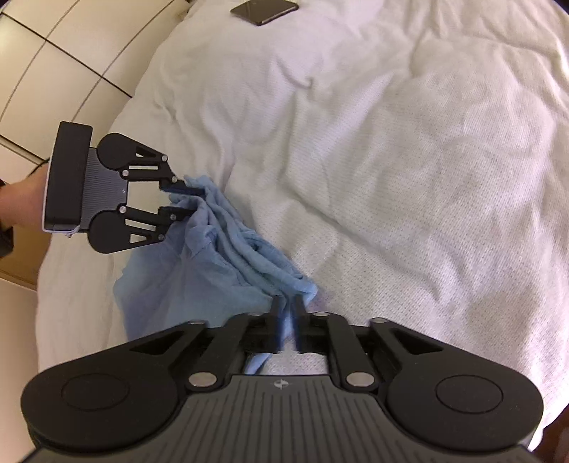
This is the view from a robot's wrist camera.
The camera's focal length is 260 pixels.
the point at (161, 365) distance to camera - 5.8 cm.
the point at (455, 434) distance from lens - 3.2 cm.
camera-nearest of the point at (440, 117) and the point at (420, 41) - The point at (440, 117).
the point at (361, 227) to the point at (188, 458) depth separation - 16.6 cm.
depth of the point at (457, 115) - 17.2 cm.
